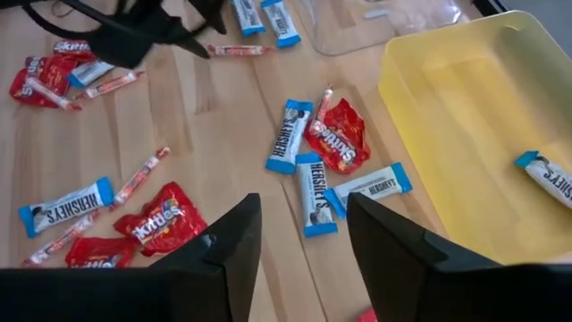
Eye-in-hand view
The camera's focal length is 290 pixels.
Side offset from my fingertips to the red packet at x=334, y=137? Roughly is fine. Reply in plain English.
The lateral shift required before the jaws line up with the red packet at x=334, y=137 is 5 centimetres to the right.
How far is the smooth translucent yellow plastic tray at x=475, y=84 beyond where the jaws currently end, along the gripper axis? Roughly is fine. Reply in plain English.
In the gripper's forward direction, the gap from the tips to the smooth translucent yellow plastic tray at x=475, y=84 measures 29 centimetres.
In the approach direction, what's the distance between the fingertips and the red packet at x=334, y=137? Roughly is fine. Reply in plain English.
Measured along the approach axis, the fingertips are short of the red packet at x=334, y=137 by 23 centimetres.
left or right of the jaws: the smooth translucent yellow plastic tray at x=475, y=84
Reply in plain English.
In the photo, the smooth translucent yellow plastic tray at x=475, y=84 is found to the right of the gripper.
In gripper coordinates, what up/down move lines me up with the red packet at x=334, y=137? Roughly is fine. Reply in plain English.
For the arm to point straight at the red packet at x=334, y=137, its up/down shift in the gripper's frame is 4 centimetres down.
